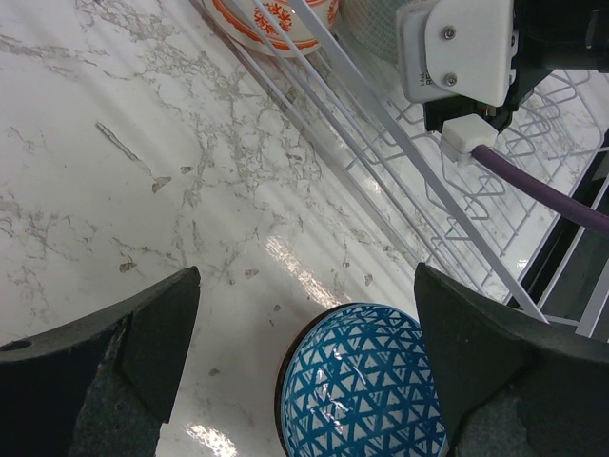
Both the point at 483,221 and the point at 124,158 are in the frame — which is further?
the point at 483,221

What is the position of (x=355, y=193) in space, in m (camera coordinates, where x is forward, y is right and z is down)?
(0.330, 0.040, -0.032)

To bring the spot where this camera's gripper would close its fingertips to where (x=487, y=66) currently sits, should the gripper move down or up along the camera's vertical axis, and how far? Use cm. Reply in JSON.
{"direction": "up", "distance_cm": 8.9}

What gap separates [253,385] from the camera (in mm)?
272

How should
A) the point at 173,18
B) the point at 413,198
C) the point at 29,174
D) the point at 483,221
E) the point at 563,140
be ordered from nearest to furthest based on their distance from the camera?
1. the point at 29,174
2. the point at 173,18
3. the point at 413,198
4. the point at 483,221
5. the point at 563,140

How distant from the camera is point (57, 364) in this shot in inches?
2.62

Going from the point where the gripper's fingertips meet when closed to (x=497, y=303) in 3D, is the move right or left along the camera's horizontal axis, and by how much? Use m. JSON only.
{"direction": "right", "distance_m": 0.052}

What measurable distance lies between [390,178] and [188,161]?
18.0 cm

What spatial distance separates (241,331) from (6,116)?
0.678 feet

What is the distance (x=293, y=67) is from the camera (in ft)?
1.055

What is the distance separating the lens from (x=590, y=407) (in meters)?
0.057

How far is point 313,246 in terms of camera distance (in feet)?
1.006

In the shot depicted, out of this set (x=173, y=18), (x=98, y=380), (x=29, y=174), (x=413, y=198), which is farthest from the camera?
(x=413, y=198)

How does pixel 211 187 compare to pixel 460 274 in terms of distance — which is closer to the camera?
pixel 211 187

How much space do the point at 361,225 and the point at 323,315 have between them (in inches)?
4.45

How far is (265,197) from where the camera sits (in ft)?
0.968

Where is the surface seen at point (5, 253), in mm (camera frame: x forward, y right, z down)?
(222, -184, 15)

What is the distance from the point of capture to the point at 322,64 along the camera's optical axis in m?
0.334

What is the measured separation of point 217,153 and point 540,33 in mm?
217

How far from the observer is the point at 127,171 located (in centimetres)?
25.6

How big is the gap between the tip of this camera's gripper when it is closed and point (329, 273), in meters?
0.162

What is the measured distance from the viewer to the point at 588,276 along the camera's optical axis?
1.459 feet

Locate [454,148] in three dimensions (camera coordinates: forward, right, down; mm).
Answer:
(176, 68, -39)

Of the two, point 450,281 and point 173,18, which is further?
point 173,18

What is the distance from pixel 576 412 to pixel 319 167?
274 mm

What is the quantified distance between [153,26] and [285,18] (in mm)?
101

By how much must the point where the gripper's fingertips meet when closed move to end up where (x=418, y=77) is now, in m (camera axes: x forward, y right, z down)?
(0.020, 0.051, -0.088)
